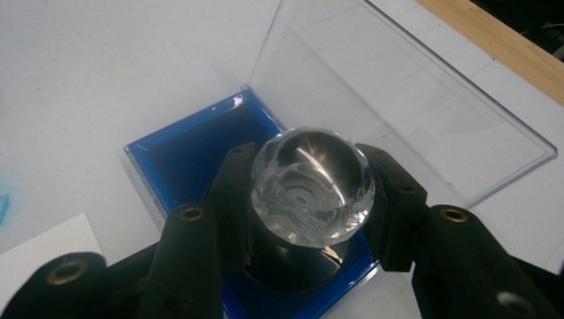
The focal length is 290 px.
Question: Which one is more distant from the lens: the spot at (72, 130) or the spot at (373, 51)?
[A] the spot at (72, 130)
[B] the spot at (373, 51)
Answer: B

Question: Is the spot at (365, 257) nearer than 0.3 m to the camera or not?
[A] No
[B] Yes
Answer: B

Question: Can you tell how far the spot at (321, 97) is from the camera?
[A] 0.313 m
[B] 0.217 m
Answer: B

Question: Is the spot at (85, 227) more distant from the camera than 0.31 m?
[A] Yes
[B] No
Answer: B

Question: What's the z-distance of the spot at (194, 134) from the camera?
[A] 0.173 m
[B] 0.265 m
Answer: A

